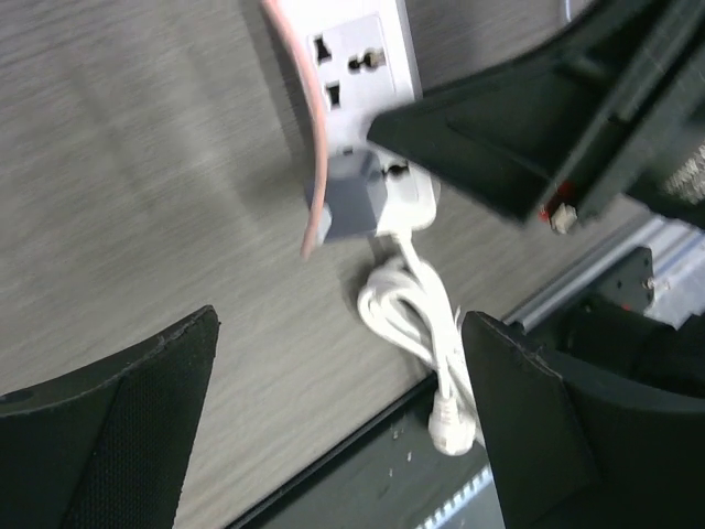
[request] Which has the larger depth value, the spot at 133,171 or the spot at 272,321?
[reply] the spot at 272,321
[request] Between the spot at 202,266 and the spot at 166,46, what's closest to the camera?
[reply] the spot at 166,46
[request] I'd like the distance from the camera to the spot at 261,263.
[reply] 0.234 m
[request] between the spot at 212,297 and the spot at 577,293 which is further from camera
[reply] the spot at 577,293
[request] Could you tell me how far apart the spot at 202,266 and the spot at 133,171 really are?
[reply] 0.055 m
